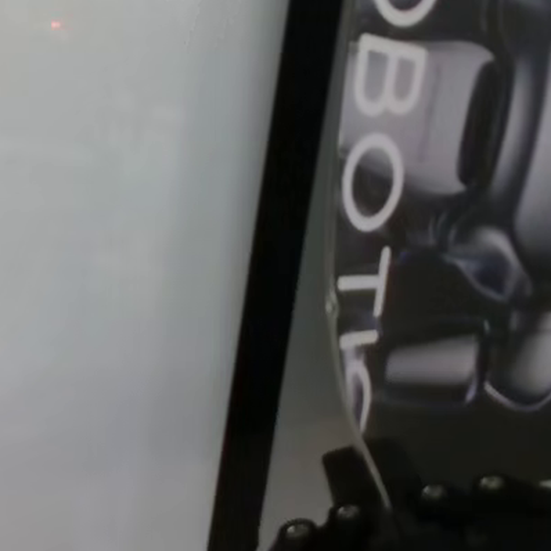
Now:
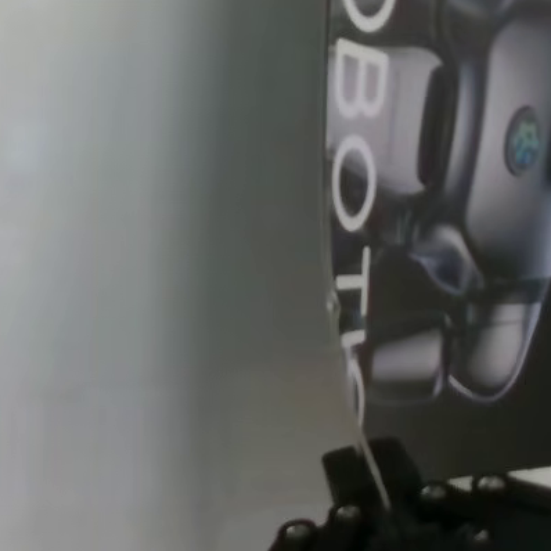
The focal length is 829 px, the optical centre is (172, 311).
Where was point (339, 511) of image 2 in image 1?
on the gripper
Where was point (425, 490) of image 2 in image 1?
on the gripper
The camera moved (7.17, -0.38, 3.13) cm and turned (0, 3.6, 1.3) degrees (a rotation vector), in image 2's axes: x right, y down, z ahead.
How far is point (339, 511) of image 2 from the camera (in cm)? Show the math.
In image 1: it moves with the camera, so can't triangulate
Depth ≈ 16.4 cm
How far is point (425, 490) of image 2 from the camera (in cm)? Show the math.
In image 1: it moves with the camera, so can't triangulate
Depth ≈ 16.1 cm
